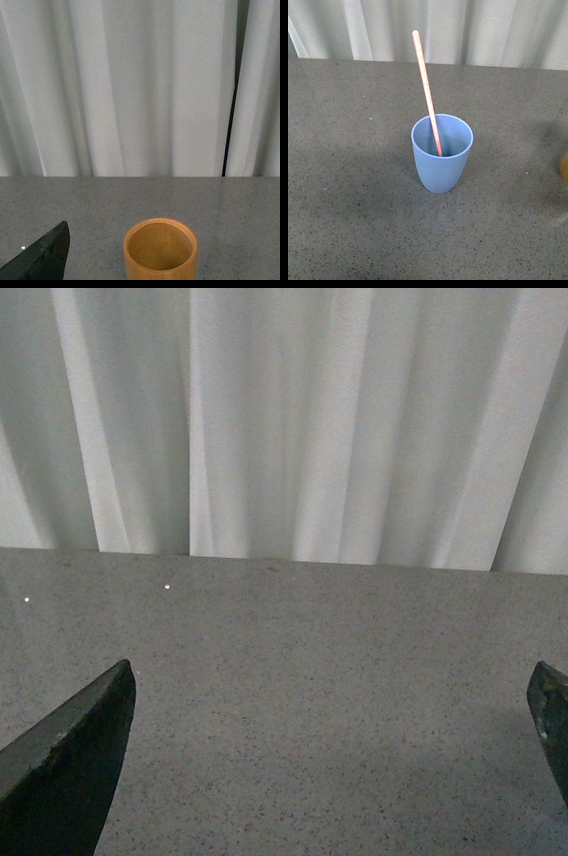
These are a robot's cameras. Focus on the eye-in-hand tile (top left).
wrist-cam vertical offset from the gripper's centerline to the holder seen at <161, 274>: 166 mm down
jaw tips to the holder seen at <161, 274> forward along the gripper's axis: 114 mm
